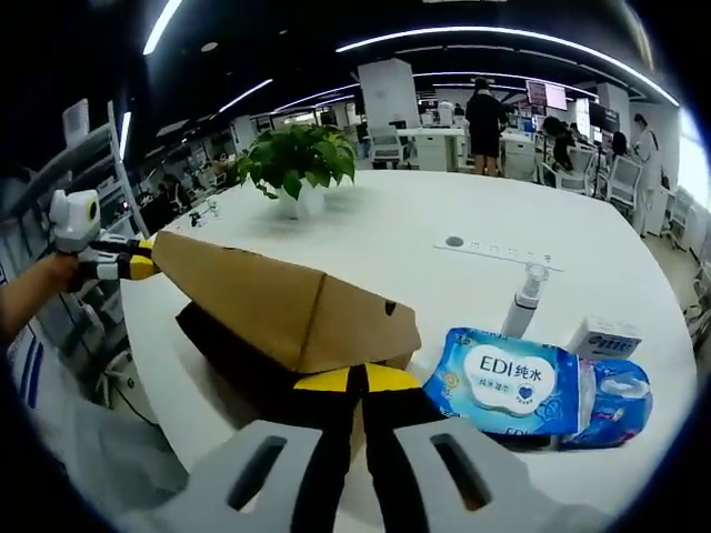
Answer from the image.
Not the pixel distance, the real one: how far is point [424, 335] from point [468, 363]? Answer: Around 9.0 cm, point to point.
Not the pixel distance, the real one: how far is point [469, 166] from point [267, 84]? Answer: Around 490.9 cm, point to point.
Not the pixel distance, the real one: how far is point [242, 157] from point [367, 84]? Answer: Around 551.9 cm, point to point.
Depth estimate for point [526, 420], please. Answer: It's roughly 13.6 cm from the lens.
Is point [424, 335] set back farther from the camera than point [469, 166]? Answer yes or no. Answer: no
